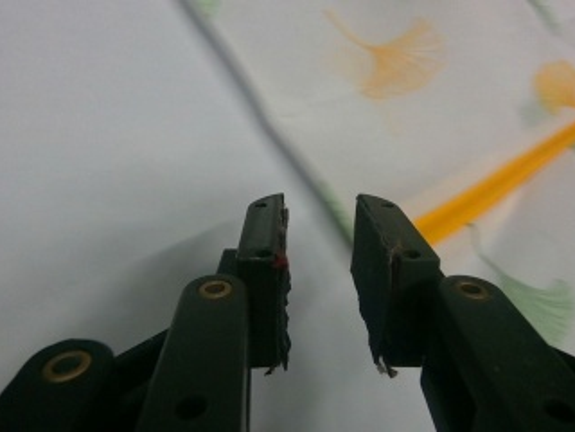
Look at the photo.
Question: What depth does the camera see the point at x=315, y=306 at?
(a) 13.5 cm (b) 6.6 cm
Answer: (a) 13.5 cm

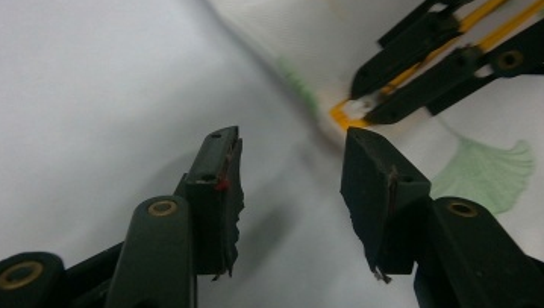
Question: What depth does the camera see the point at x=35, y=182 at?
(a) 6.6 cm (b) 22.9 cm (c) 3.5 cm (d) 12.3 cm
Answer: (d) 12.3 cm

